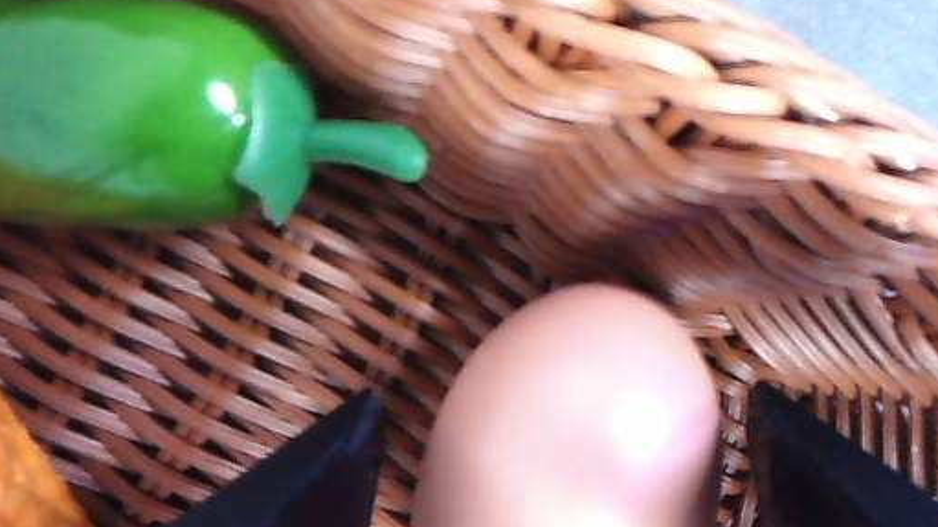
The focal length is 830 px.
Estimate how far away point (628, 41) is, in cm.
9.0
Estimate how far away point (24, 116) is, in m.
0.10
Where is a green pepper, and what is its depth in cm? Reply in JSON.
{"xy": [134, 118], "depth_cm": 10.2}
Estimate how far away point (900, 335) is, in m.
0.12
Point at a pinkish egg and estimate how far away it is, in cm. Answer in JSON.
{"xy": [571, 493], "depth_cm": 11.1}
